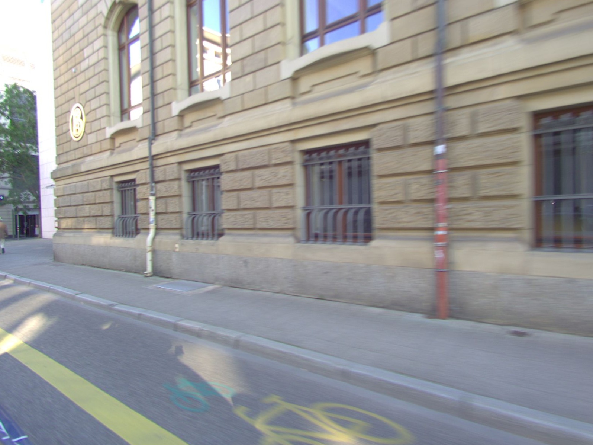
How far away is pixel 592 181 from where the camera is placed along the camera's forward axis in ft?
14.0

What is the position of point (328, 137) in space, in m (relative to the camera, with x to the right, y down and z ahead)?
(0.53, -1.39, 6.24)

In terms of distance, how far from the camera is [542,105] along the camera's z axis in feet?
14.7

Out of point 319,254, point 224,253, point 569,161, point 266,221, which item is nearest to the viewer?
point 569,161

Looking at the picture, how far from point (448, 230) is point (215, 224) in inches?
206

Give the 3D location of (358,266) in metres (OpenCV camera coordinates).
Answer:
(0.96, 0.66, 5.77)

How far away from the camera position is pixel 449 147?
4.93m

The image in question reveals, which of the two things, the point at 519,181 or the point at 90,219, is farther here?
the point at 90,219

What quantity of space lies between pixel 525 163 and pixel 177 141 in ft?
22.6

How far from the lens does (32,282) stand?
9.51 m

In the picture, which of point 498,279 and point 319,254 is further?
point 319,254

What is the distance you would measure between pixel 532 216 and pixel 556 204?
27cm

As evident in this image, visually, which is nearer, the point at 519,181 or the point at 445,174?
the point at 519,181

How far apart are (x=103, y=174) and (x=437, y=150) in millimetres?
9930

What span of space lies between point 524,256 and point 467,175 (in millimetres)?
1160

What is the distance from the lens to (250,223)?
7.29 metres

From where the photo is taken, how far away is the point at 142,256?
31.9ft

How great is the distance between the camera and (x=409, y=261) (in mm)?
5248

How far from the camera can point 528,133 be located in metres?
4.52

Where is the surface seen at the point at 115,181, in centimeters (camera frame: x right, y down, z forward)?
(-544, -119, 1096)

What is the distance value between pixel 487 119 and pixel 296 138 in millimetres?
3118

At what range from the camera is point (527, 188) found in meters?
4.51

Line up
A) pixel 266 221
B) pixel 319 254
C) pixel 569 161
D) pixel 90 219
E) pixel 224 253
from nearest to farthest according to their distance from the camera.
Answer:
pixel 569 161
pixel 319 254
pixel 266 221
pixel 224 253
pixel 90 219
